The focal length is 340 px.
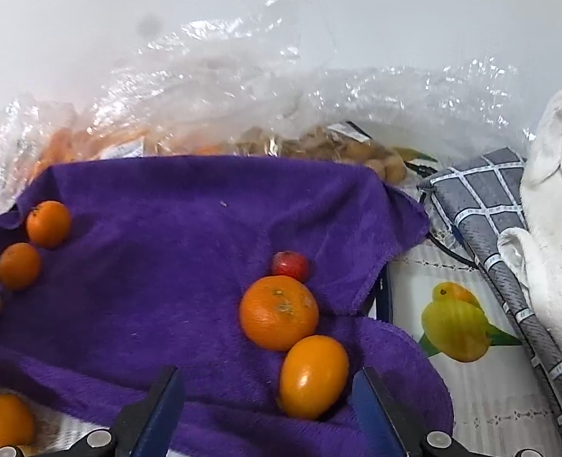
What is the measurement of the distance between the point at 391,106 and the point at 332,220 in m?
0.10

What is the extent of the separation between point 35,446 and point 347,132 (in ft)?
1.11

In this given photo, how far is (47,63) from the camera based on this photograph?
0.34m

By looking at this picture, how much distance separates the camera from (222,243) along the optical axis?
236 millimetres

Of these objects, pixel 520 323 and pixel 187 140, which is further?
pixel 187 140

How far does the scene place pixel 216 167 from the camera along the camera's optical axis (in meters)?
0.28

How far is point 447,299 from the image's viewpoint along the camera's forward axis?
0.674 feet

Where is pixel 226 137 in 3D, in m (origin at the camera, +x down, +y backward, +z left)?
(-0.082, -0.290, 0.047)

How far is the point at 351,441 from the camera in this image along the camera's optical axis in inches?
4.24

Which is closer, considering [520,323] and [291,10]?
[520,323]

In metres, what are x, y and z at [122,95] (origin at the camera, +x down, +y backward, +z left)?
(-0.149, -0.315, 0.165)

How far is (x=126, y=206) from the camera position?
28.2 cm

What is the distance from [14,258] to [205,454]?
0.20 meters

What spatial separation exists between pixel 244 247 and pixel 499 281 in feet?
0.56

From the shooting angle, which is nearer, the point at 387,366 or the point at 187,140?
the point at 387,366

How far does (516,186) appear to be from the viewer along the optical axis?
237mm

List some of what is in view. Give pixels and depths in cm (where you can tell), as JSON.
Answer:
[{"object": "tablecloth", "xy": [488, 411], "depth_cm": 14.2}, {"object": "oval orange fruit", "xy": [314, 377], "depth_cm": 13.7}, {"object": "small red fruit", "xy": [291, 265], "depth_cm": 19.9}, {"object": "grey checked cloth", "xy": [561, 376]}]

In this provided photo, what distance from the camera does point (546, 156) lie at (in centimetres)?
22.8
